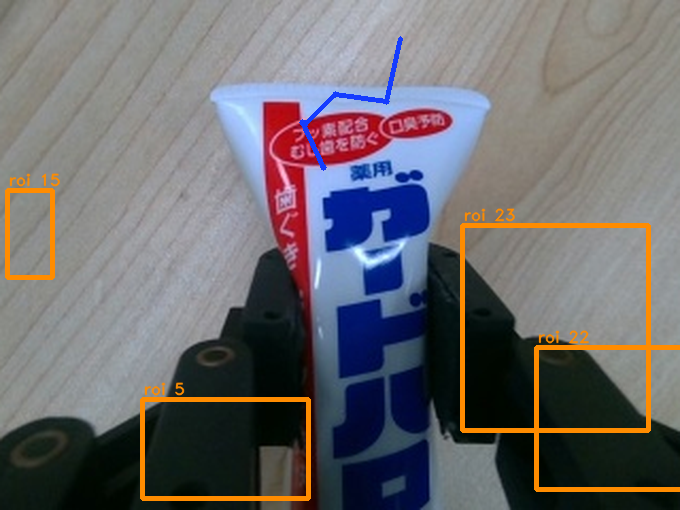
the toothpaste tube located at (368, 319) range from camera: 8.4 cm
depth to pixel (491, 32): 12.7 cm
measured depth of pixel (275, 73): 12.2 cm
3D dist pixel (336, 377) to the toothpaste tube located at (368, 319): 1.2 cm
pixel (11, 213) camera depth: 11.6 cm
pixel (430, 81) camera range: 12.5 cm
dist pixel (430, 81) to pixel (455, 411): 8.6 cm
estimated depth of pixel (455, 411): 8.0 cm
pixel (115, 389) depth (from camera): 11.8 cm
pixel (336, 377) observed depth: 8.3 cm
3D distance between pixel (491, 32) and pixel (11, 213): 13.7 cm
